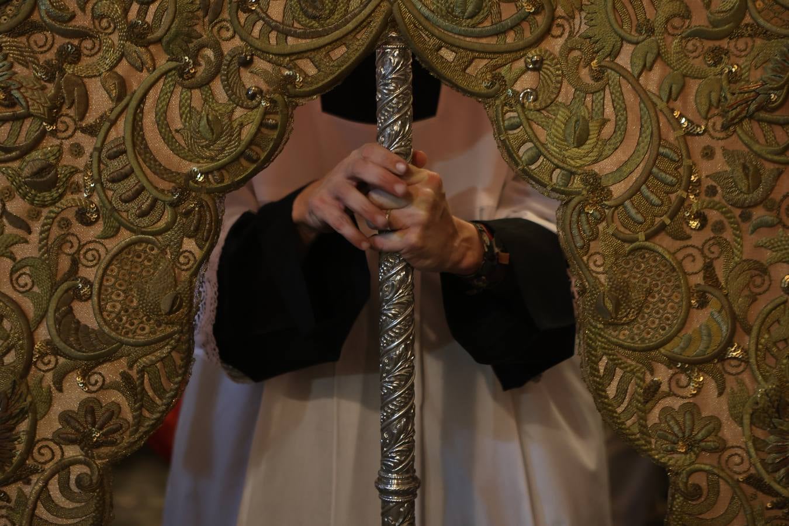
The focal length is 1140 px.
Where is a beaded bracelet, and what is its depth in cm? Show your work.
Location: (488, 261)
Edge pixels: (485, 288), (487, 227)
Span in the image = sqrt((487 - 485)^2 + (288 - 227)^2) = 61 px
True span ≈ 6.0 cm
Depth = focal length * true span / span in the image = 1140 * 6.0 / 61 = 112.1 cm
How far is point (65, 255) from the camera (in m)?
0.975
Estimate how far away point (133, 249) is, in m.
0.978
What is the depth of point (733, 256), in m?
0.994
